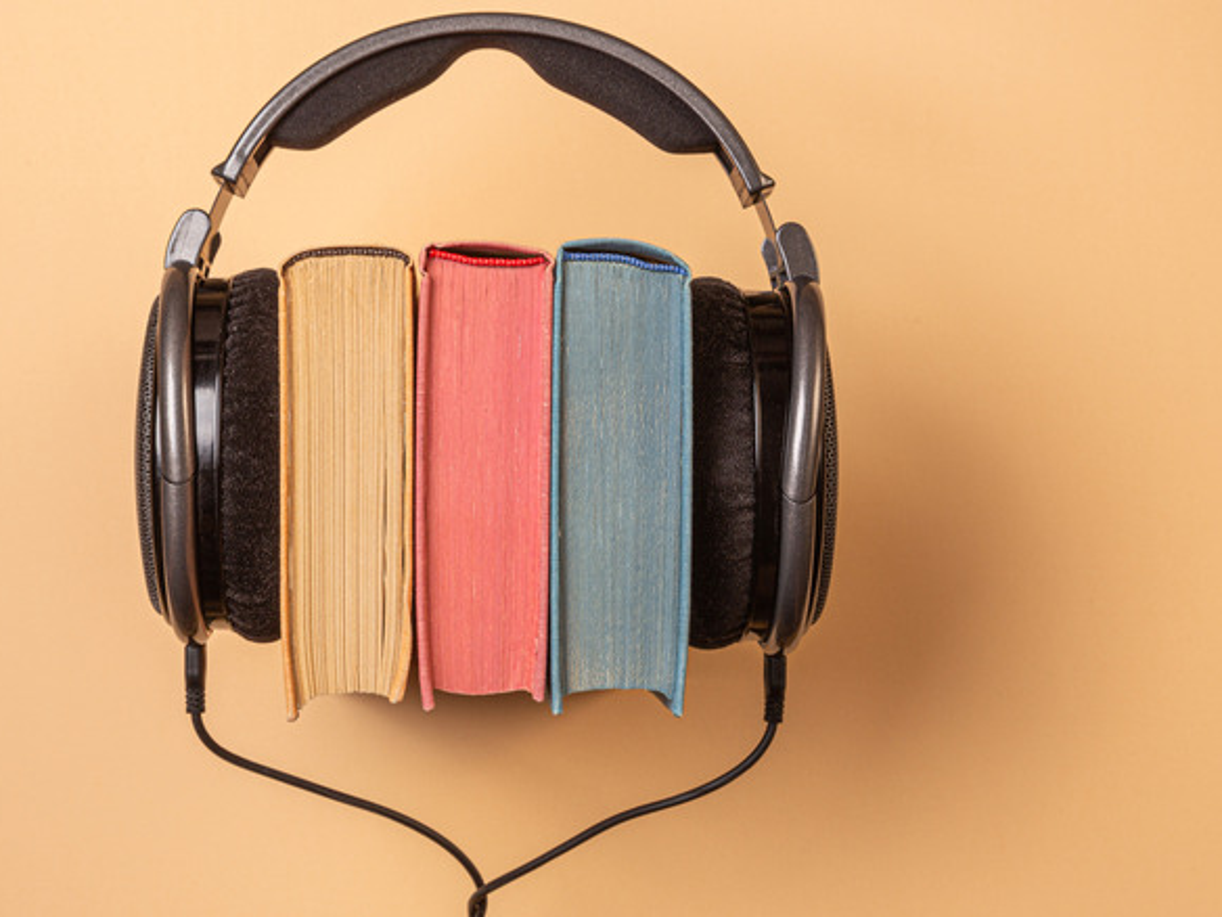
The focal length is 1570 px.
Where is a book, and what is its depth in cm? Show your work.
Location: (346, 470)
Endpoints: (346, 691), (350, 248)
Size in the image = √((350 − 346)² + (691 − 248)²) = 443 px
True size ≈ 12.5 cm
Distance = focal length × true size ÷ size in the image = 1570 × 12.5 ÷ 443 = 44.3 cm
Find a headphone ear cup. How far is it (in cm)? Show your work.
Location: (252, 457)
Endpoints: (252, 273), (252, 637)
Size in the image = 637 − 273 = 364 px
True size ≈ 10.4 cm
Distance = focal length × true size ÷ size in the image = 1570 × 10.4 ÷ 364 = 44.9 cm
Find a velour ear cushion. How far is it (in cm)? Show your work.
Location: (720, 465)
Endpoints: (720, 281), (725, 645)
Size in the image = √((725 − 720)² + (645 − 281)²) = 364 px
True size ≈ 10.6 cm
Distance = focal length × true size ÷ size in the image = 1570 × 10.6 ÷ 364 = 45.7 cm
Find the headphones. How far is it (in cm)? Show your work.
Location: (733, 359)
Endpoints: (149, 346), (827, 365)
Size in the image = √((827 − 149)² + (365 − 346)²) = 678 px
True size ≈ 19.7 cm
Distance = focal length × true size ÷ size in the image = 1570 × 19.7 ÷ 678 = 45.6 cm
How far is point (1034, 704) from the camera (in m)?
0.59
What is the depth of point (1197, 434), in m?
0.60
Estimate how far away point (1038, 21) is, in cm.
59.9
